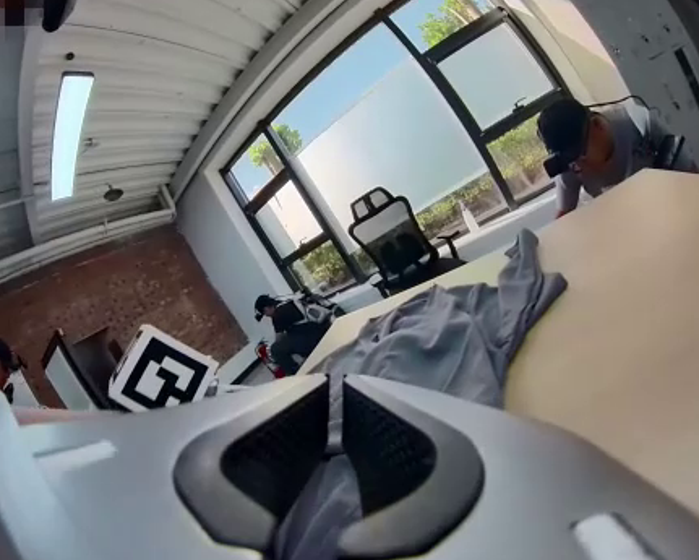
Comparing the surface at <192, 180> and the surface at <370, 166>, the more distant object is the surface at <192, 180>.
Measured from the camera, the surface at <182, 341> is 8.8 ft away.
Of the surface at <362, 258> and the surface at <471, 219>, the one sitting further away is the surface at <362, 258>.
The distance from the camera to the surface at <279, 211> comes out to 9.0 ft.
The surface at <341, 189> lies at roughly 7.8 ft from the camera.
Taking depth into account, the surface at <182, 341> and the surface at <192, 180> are 6.8 ft apart.
